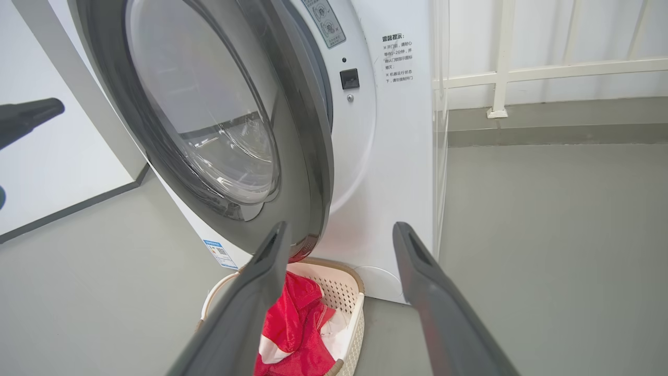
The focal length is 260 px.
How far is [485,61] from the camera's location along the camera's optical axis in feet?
3.550

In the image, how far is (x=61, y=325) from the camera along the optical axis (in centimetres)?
79.0

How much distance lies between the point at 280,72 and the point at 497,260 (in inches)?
26.27

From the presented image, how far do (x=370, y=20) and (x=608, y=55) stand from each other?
1258mm

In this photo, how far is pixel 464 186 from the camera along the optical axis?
89.4 cm

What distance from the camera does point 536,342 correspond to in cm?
46.5

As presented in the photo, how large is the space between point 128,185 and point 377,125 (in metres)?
1.927

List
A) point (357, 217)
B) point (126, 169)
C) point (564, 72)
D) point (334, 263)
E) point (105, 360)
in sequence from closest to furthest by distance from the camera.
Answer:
point (357, 217) → point (334, 263) → point (105, 360) → point (564, 72) → point (126, 169)

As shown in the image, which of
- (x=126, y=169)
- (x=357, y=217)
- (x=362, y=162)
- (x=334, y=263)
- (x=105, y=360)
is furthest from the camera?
(x=126, y=169)

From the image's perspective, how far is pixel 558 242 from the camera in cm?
62.6

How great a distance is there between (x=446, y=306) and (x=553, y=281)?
0.683 metres

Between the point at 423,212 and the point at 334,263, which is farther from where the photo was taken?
the point at 334,263

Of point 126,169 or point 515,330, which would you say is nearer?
point 515,330

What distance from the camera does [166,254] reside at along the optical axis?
0.977 metres

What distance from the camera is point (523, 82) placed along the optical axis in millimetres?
1096

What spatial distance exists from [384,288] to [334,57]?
44.5cm

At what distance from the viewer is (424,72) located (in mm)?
278

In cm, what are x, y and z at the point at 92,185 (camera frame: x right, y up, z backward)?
(-158.4, 16.0, -163.5)

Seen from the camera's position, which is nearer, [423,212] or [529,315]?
[423,212]

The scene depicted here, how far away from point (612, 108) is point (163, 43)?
1.478 metres

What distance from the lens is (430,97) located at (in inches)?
11.54

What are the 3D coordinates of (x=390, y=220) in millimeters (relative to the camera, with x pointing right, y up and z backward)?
(97, -18, -424)

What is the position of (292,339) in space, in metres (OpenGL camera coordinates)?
(-0.076, -0.247, -0.482)
